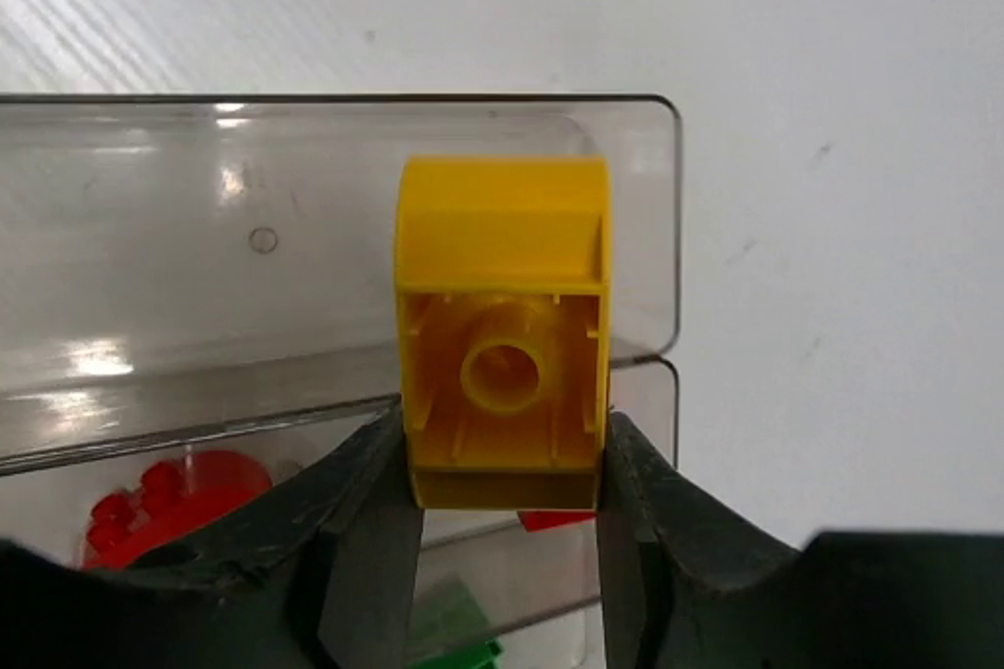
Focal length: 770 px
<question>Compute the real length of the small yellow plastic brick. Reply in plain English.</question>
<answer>Looks like 5.9 cm.</answer>
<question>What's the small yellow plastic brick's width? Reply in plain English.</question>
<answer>Around 3.2 cm, I'd say.</answer>
